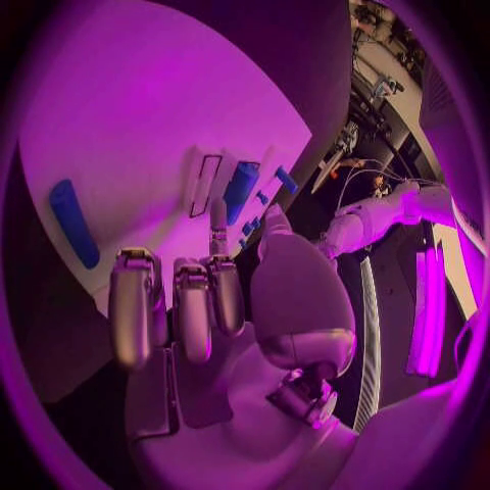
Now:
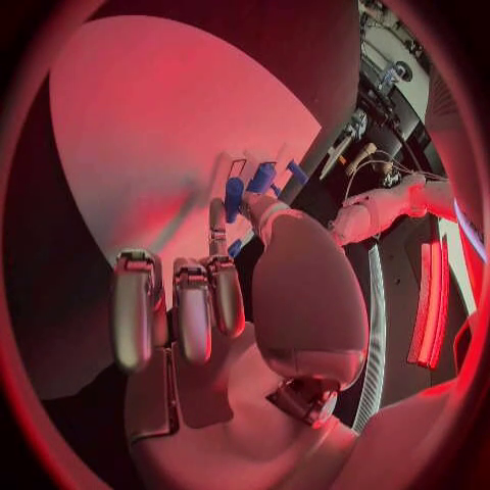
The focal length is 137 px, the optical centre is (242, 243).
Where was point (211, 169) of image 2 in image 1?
[182, 166]
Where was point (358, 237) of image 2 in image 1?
[351, 247]
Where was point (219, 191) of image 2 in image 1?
[192, 190]
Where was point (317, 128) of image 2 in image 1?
[308, 135]
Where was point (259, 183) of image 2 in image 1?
[239, 184]
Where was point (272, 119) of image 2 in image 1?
[254, 115]
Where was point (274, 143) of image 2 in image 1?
[258, 143]
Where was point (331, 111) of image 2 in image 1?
[322, 118]
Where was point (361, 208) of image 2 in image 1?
[354, 218]
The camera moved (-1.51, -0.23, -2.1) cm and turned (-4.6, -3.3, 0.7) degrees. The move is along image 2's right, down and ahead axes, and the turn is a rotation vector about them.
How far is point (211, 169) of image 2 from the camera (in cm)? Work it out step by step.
Match in image 1: (182, 166)
Lens distortion: too large to triangulate
Depth: about 11.5 cm
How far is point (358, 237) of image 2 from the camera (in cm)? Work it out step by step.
Match in image 1: (351, 247)
Lens distortion: too large to triangulate
Depth: about 31.6 cm
